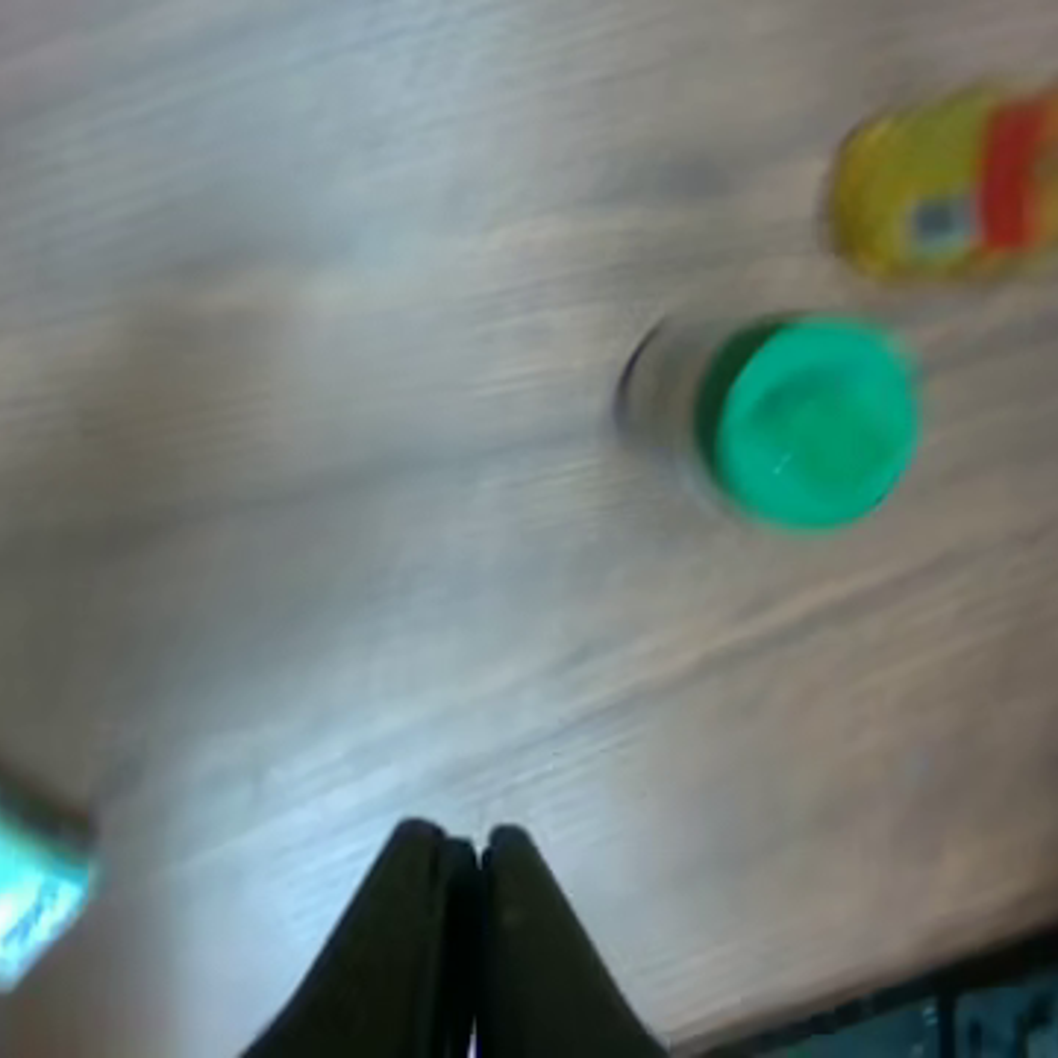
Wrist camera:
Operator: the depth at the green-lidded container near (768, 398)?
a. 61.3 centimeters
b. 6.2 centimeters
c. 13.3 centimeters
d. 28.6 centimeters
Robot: d
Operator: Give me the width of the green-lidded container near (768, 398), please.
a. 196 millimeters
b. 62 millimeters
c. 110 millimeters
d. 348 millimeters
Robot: b
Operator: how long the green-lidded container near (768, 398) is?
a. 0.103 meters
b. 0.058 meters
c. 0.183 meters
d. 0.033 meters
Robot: a
